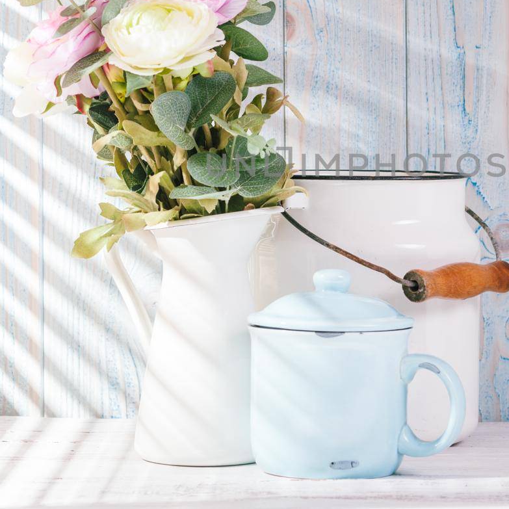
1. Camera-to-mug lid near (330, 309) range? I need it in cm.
70.9
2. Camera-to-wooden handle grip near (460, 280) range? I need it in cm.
75.2
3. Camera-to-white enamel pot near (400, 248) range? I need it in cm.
76.2
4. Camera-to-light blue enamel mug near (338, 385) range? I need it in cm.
70.5
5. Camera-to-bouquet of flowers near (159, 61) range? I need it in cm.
68.6
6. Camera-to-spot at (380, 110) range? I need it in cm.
87.5
